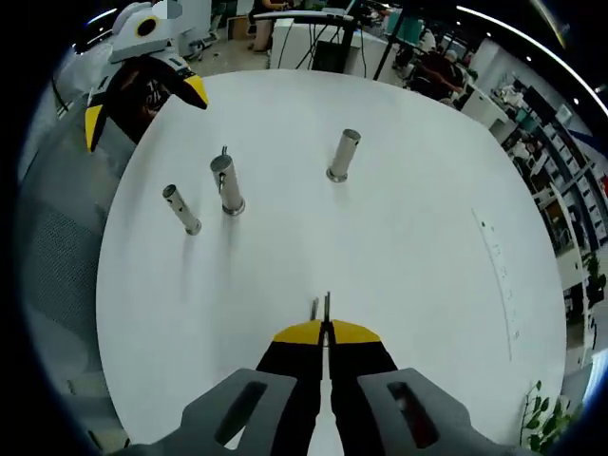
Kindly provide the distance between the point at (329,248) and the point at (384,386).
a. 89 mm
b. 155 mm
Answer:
b.
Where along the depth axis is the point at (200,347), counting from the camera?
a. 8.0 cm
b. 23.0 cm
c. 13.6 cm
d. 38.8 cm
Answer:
c.
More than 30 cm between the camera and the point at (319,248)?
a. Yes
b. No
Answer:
b.
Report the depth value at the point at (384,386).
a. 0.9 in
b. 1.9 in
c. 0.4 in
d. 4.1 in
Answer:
b.
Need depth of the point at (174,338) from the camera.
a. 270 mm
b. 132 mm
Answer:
b.
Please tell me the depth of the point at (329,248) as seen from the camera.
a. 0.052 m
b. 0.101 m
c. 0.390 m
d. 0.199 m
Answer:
d.
